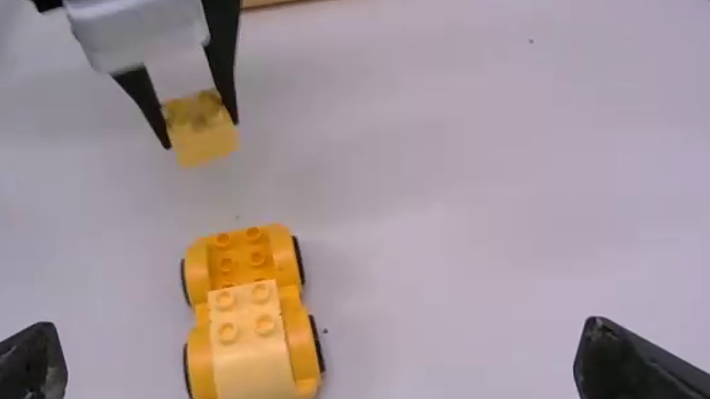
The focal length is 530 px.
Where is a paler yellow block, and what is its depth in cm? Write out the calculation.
Position in the image: (248, 346)
Edges: (188, 334), (306, 310)
Size in the image = √((306 - 188)² + (334 - 310)²) = 120 px
Physical size ≈ 5.4 cm
Depth = focal length × physical size / size in the image = 530 × 5.4 / 120 = 23.9 cm
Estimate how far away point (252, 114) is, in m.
0.39
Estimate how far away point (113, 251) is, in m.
0.31
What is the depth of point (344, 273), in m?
0.29
